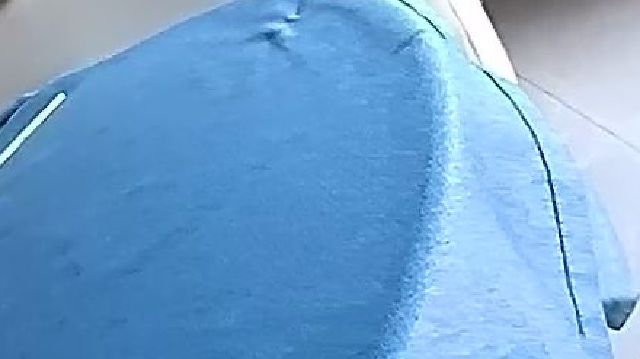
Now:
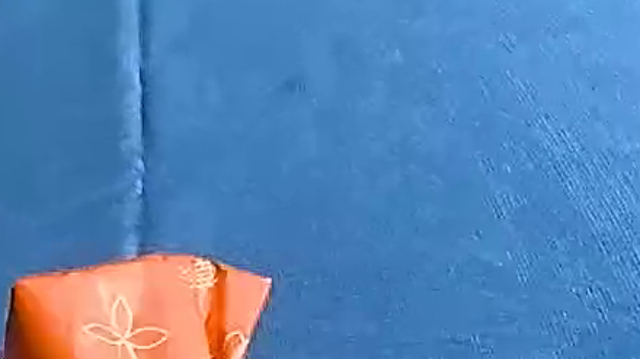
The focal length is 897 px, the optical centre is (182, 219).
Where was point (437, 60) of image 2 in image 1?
[61, 357]
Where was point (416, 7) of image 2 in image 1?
[58, 326]
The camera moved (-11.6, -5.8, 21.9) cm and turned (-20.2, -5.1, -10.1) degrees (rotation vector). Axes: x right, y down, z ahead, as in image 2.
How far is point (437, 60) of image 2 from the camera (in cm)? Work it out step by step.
In image 1: (61, 357)
Lens distortion: too large to triangulate
Depth by eye: about 31.6 cm
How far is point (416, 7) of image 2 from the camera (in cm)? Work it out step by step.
In image 1: (58, 326)
Lens distortion: too large to triangulate
Depth by eye: about 34.3 cm
